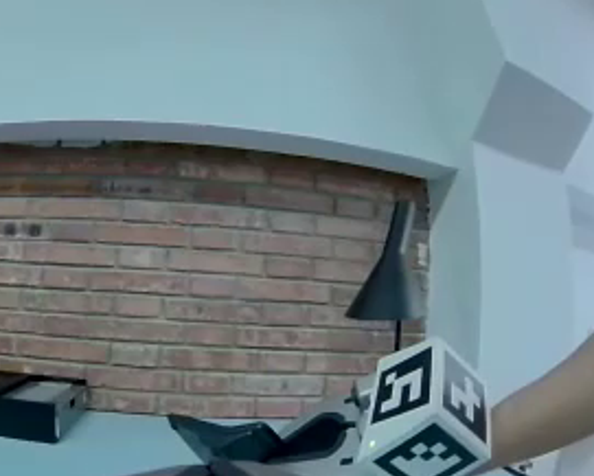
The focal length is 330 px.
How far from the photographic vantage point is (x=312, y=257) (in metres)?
0.84

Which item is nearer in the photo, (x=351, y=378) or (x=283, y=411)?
(x=283, y=411)

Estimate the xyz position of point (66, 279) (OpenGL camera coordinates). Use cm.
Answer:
(-53.0, -8.1, -64.3)

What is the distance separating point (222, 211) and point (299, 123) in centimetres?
26.9

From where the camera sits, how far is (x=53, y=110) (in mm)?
589

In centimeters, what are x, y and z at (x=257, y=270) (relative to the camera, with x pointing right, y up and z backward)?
(-9.3, -7.8, -79.1)

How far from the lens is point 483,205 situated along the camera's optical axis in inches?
31.82

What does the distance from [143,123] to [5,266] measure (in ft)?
1.58

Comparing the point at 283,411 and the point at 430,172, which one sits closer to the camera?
the point at 283,411

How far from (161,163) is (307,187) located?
1.230 feet

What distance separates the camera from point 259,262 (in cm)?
79.7

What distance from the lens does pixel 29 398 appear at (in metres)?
0.42

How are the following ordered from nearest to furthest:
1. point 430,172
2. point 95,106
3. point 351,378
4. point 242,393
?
point 95,106 < point 242,393 < point 351,378 < point 430,172

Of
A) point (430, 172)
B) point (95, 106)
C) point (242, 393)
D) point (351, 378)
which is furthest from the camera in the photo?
point (430, 172)

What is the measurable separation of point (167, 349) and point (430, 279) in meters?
0.73

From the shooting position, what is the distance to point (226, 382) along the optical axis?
71.1 cm

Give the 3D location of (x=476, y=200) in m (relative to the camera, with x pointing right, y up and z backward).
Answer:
(0.439, 0.099, -0.810)

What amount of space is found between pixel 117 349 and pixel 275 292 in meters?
0.40

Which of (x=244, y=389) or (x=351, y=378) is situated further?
(x=351, y=378)

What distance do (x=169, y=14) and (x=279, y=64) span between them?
0.975 feet

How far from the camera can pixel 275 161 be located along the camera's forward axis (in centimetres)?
86.4

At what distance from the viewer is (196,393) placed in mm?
683

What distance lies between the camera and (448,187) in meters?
0.91
